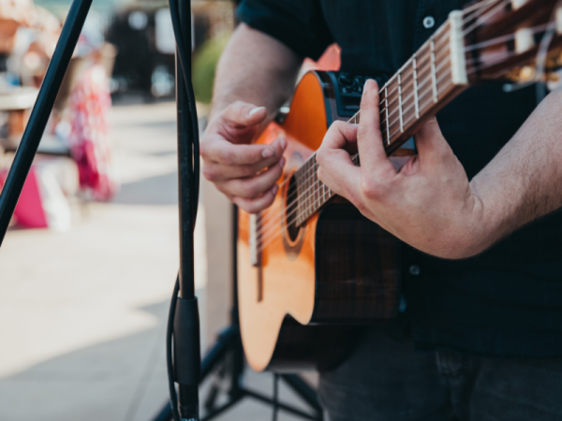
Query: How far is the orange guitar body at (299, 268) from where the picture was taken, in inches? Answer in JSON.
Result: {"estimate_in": 34.6}
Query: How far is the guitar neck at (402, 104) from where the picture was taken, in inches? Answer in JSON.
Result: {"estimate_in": 24.5}
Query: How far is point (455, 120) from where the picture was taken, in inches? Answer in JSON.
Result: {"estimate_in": 31.0}
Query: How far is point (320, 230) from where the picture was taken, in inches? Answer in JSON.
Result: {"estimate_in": 32.2}
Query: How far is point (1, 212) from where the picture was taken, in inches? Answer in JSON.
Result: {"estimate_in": 25.7}
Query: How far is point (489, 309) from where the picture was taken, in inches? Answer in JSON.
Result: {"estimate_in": 31.5}
